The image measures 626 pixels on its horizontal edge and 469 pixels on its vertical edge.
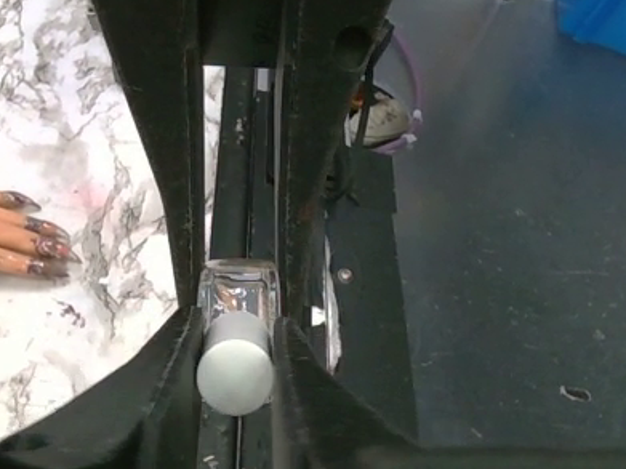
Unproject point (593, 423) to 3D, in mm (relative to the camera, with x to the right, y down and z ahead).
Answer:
(210, 142, 482)

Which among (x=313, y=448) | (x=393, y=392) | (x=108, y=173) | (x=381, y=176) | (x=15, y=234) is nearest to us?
(x=313, y=448)

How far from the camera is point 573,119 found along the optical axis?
0.692 metres

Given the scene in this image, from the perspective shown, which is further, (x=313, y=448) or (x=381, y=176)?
(x=381, y=176)

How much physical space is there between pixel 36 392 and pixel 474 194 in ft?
1.333

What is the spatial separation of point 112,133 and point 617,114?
0.543 metres

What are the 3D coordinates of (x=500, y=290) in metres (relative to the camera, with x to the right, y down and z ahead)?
(0.154, 0.047, 0.530)

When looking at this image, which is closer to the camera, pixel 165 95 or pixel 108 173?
pixel 165 95

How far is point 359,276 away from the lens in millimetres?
496

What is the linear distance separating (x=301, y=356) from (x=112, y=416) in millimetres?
39

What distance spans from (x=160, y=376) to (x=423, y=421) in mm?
373

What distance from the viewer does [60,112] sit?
506mm

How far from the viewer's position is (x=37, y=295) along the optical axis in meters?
0.412

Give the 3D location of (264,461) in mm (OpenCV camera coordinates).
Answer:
(-31, 146, 397)

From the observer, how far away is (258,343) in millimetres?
123

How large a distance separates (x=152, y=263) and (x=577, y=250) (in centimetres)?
37.6

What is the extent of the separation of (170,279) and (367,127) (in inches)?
9.74

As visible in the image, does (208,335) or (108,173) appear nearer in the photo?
(208,335)

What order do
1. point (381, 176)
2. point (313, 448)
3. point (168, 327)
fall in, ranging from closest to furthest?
1. point (313, 448)
2. point (168, 327)
3. point (381, 176)

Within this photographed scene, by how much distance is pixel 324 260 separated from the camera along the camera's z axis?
49.5 centimetres

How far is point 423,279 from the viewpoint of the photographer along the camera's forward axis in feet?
1.685

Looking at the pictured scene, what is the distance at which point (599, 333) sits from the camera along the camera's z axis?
0.533m

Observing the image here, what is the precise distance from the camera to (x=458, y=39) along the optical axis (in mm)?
719
